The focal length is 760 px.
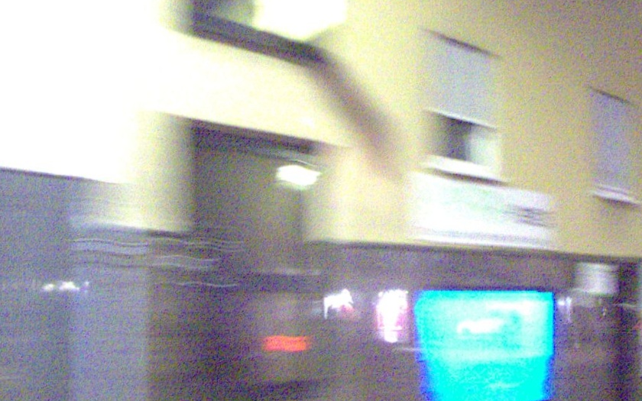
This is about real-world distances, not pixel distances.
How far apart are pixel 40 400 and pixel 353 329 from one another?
111 inches

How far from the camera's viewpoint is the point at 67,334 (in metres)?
5.14

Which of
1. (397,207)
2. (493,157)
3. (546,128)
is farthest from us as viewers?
(546,128)

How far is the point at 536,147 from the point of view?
9.22 m

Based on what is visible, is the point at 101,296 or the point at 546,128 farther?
the point at 546,128

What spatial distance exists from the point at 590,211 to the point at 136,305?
6599mm

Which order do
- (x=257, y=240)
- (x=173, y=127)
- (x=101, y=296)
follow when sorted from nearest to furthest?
(x=101, y=296) < (x=173, y=127) < (x=257, y=240)

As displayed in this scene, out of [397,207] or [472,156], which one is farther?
[472,156]

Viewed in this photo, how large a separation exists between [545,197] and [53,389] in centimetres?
628

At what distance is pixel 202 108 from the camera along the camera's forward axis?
6171 mm

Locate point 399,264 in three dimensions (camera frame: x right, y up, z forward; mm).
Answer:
(760, -595, 7240)

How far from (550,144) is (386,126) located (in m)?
2.83

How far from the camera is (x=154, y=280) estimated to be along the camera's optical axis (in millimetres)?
5579

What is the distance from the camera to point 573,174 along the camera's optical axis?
9.71 metres

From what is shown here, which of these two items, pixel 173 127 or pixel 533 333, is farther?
pixel 533 333

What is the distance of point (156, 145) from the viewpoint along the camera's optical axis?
587 centimetres

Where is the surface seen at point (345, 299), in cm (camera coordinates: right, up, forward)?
(22, -86, 678)

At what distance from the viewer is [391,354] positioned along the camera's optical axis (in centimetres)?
703

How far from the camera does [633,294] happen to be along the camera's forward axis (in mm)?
10491

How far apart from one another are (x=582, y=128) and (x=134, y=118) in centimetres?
633

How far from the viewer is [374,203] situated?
24.0ft

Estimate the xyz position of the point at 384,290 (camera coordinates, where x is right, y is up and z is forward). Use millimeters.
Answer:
(598, -820, 7085)

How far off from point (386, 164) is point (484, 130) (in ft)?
6.08
